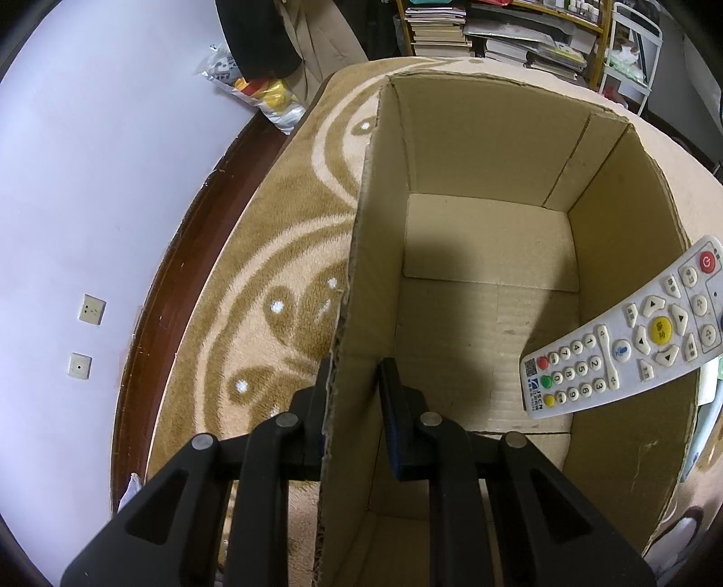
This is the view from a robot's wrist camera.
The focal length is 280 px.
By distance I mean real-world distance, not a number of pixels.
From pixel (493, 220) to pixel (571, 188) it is 68 mm.
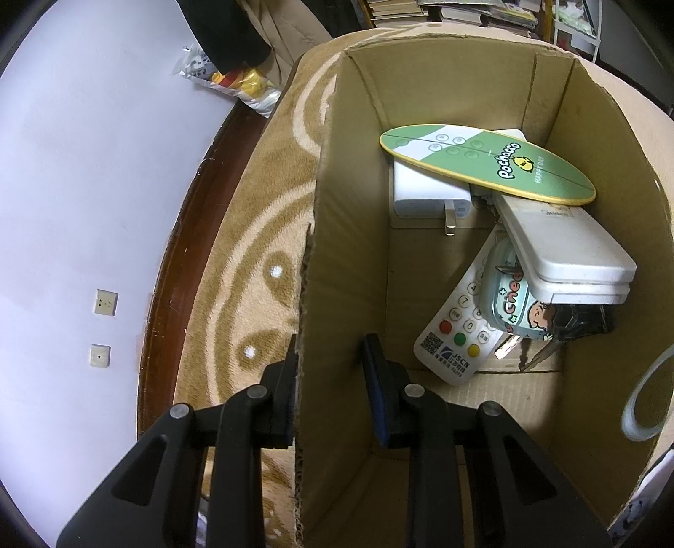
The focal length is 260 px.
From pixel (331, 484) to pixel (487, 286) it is 124 mm.
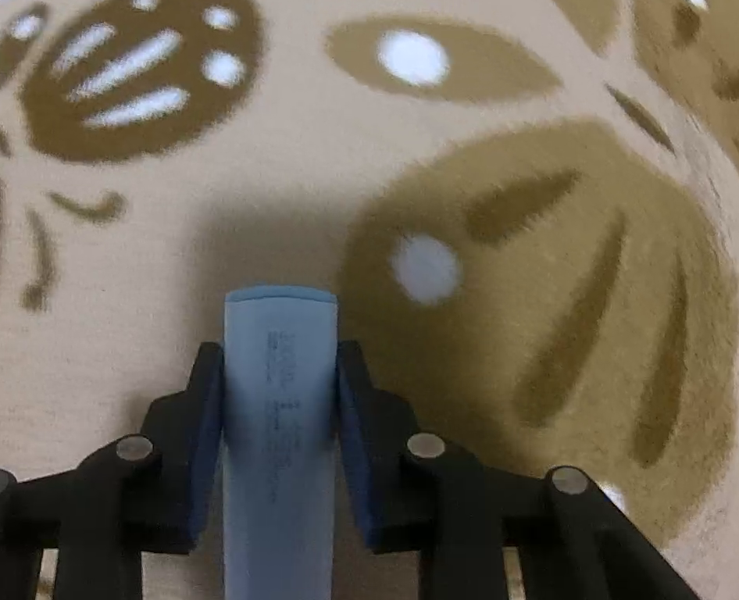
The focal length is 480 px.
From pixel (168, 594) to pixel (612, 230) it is 186 mm.
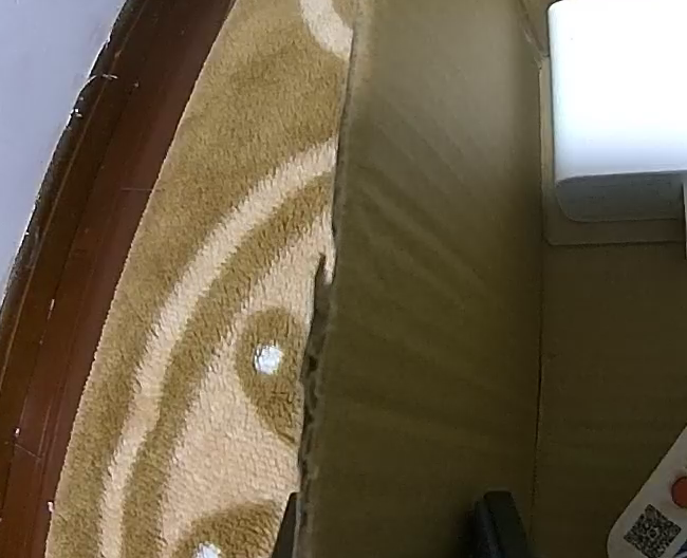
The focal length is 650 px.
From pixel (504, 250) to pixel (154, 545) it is 179 mm.
